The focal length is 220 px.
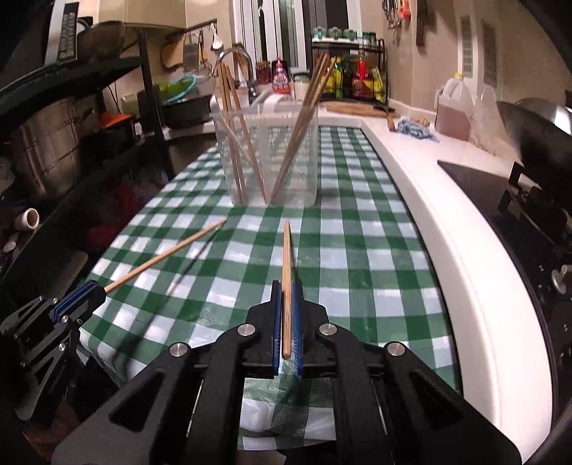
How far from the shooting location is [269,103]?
817 millimetres

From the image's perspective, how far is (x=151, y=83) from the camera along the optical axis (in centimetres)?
61.1

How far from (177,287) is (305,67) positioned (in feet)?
4.568

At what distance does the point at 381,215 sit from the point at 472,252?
0.161m

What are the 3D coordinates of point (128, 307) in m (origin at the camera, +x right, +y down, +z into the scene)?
(-0.192, 0.090, 0.207)

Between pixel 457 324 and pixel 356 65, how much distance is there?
48.39 inches

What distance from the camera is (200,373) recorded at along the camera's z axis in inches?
2.55

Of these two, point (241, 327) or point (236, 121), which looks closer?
point (241, 327)

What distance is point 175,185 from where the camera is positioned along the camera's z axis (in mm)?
447

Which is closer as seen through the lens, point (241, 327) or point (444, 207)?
point (241, 327)

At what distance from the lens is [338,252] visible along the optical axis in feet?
0.858

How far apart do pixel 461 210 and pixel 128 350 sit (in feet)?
1.422

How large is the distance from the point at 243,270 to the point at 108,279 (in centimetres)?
21.1

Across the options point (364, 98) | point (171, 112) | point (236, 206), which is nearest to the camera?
point (236, 206)

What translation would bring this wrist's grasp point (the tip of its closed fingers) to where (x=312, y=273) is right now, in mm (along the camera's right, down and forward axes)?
(29, 7, 110)

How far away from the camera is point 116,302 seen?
0.210 metres

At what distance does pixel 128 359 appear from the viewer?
155 millimetres

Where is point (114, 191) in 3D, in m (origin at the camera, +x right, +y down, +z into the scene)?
(-0.668, -0.167, 0.653)

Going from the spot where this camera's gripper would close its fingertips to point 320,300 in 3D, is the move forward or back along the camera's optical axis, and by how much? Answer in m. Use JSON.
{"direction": "forward", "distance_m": 0.083}

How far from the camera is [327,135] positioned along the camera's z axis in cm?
64.6

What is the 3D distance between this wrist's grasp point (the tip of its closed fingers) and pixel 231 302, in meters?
0.110

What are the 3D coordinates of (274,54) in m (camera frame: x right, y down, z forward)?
(-0.072, -1.134, 1.045)

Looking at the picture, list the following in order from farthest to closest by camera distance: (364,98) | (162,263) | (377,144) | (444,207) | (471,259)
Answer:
(364,98), (377,144), (162,263), (444,207), (471,259)

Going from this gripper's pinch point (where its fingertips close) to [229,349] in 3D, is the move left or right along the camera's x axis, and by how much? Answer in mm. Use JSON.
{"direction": "left", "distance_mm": 21}

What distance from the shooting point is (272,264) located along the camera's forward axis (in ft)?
0.834

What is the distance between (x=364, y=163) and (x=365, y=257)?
303 mm

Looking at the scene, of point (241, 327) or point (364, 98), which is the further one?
point (364, 98)
